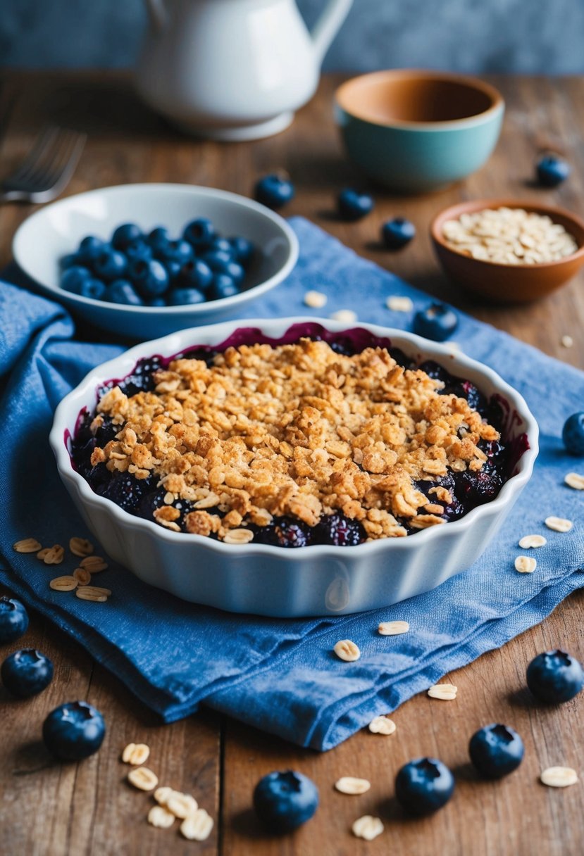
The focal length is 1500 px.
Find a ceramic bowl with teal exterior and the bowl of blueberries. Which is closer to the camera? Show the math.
Ceramic bowl with teal exterior: at (419, 126), depth ≈ 77.1 cm
Bowl of blueberries: at (154, 256), depth ≈ 69.7 cm
Comparison: 69.7 < 77.1
Answer: bowl of blueberries
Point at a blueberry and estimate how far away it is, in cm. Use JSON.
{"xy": [285, 800], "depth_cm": 46.4}
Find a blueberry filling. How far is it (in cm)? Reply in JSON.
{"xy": [291, 527], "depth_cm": 51.8}
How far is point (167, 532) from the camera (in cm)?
51.2
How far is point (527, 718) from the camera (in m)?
0.51
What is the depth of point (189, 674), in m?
0.51
